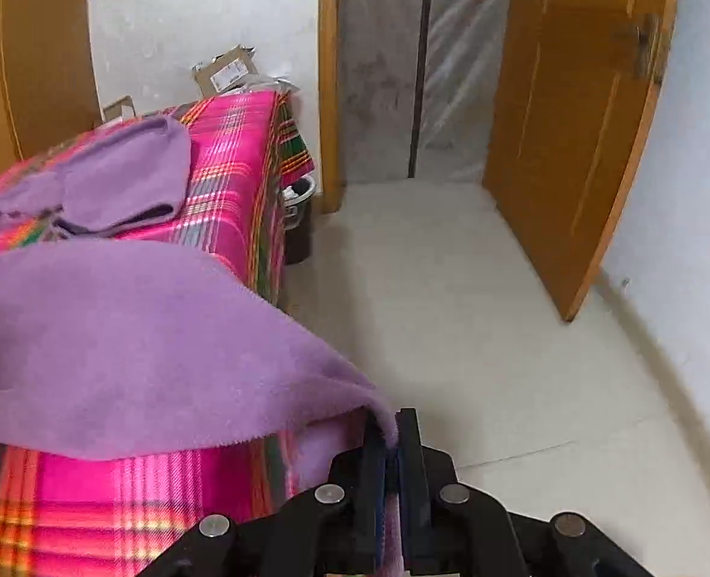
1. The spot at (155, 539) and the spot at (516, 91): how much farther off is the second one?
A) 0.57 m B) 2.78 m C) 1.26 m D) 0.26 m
C
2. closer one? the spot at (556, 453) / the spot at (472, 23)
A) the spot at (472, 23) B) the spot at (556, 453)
B
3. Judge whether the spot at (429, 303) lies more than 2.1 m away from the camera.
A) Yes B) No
B
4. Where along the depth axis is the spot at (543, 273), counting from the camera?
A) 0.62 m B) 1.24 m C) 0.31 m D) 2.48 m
B
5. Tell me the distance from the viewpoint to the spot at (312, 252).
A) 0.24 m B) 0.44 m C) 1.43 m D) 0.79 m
C
